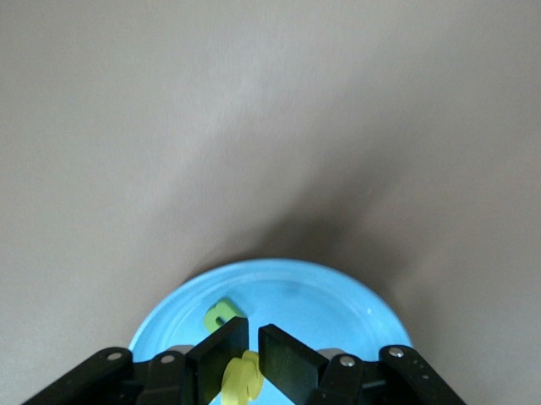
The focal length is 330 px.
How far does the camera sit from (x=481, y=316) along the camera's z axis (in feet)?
0.78

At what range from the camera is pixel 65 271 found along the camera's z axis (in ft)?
0.73

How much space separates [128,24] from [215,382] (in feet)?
0.67

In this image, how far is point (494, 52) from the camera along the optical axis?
204 mm

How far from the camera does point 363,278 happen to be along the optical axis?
22.9 cm

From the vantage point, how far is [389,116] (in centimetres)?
21.0

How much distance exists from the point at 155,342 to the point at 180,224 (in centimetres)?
8.2

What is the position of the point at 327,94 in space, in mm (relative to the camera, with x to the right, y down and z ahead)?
(34, -70, 206)

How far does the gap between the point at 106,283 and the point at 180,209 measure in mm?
75

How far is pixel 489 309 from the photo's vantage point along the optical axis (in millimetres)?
236

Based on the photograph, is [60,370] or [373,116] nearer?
[373,116]

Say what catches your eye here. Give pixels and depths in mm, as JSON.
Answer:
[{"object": "yellow letter", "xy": [240, 376], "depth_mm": 132}]

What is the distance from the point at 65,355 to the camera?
23.3 cm

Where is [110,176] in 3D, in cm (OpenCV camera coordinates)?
(-10.6, -1.9, 21.2)

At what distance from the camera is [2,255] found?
0.22 metres

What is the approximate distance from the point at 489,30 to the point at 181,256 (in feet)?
0.80
